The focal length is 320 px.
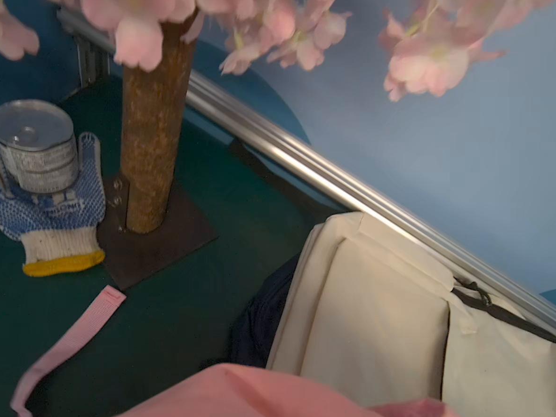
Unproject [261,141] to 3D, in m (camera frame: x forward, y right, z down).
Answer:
(0.461, -0.026, -0.087)

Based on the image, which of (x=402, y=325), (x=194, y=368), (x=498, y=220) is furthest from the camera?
(x=498, y=220)

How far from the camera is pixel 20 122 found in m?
0.289

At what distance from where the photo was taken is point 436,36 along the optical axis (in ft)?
0.586

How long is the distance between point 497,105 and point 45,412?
509 millimetres

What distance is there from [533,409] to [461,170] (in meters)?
0.258

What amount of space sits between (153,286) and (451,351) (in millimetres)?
325

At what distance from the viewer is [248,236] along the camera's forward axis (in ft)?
1.350

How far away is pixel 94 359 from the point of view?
263 mm

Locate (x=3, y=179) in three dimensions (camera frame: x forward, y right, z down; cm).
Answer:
(30.6, -28.5, -2.9)

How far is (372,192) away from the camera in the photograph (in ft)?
1.470

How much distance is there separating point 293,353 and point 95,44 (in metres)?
0.496

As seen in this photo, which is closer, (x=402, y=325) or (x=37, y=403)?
(x=37, y=403)

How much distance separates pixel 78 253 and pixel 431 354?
37.9 centimetres

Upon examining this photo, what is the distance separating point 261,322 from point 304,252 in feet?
0.286

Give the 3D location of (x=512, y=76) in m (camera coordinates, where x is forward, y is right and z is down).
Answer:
(0.349, 0.229, -0.119)

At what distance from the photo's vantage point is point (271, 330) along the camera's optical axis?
31.4 cm

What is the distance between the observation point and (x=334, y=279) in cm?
33.5

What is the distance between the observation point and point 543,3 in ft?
0.543

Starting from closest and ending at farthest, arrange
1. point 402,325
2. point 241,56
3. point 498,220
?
point 241,56 < point 402,325 < point 498,220

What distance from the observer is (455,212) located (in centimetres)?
44.5

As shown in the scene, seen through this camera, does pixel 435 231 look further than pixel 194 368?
Yes

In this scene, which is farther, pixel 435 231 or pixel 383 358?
pixel 435 231
